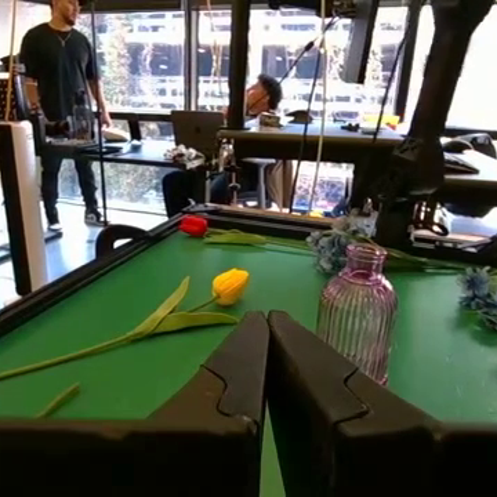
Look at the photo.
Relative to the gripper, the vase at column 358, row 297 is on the right.
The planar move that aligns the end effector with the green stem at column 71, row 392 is 13.8cm left and 17.5cm down.
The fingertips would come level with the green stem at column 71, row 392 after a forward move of 20.7cm.
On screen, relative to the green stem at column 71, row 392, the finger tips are higher.
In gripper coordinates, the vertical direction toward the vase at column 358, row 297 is down.
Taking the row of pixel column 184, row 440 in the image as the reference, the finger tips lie above it.
